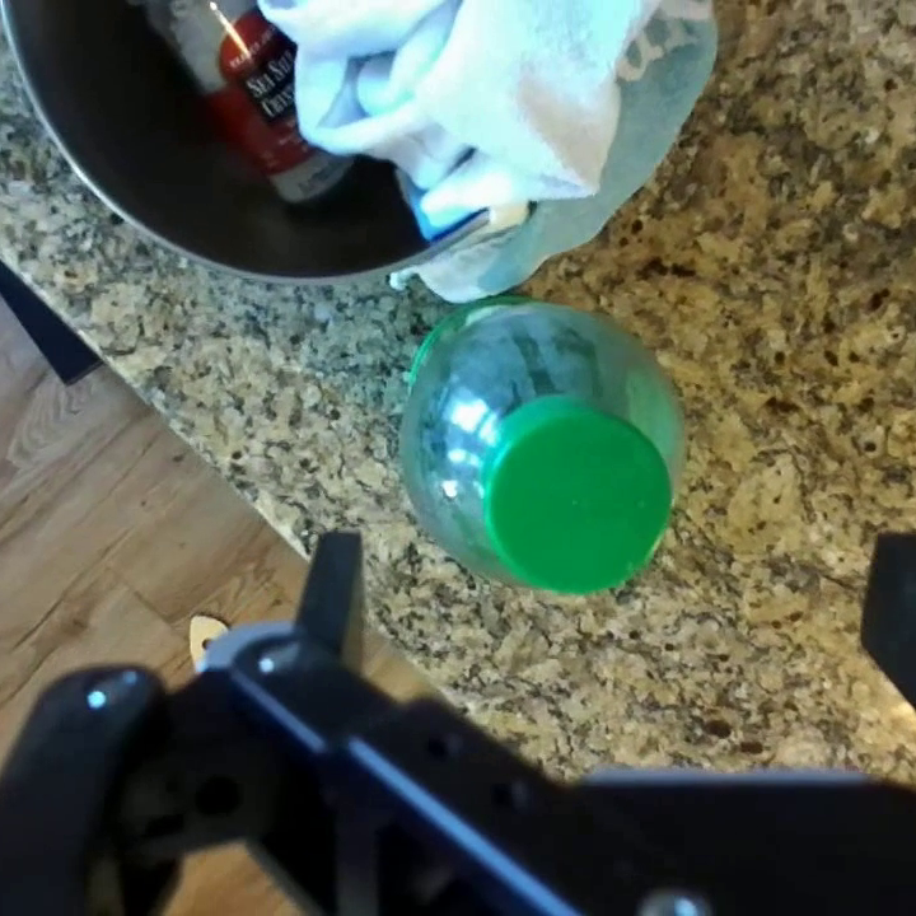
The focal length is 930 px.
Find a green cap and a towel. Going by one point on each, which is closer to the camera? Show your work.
Green cap: at (579, 491), depth ~ 20.3 cm
Towel: at (523, 129), depth ~ 27.1 cm
Comparison: 20.3 < 27.1
Closer: green cap
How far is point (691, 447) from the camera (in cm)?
46.2
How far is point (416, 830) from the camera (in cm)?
8.5
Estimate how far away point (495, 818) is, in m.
0.08
